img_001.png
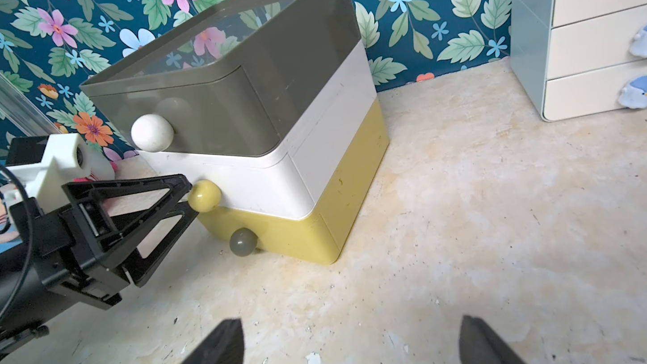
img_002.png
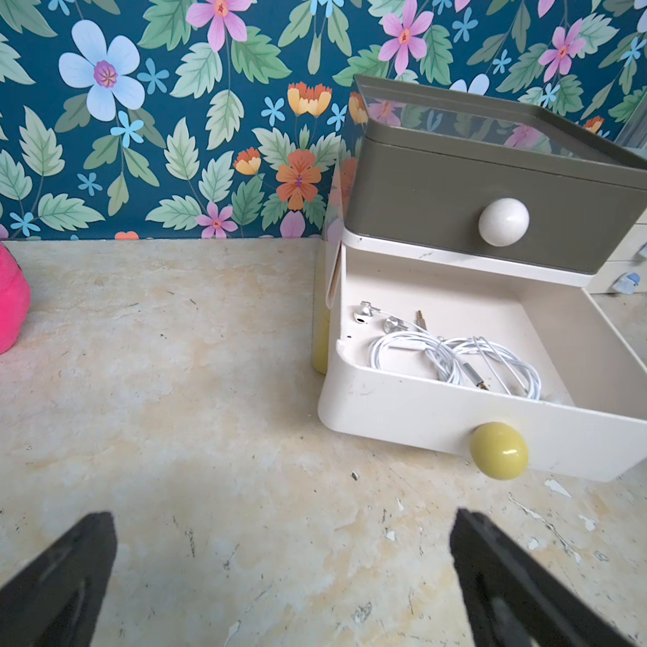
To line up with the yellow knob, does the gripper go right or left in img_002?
right
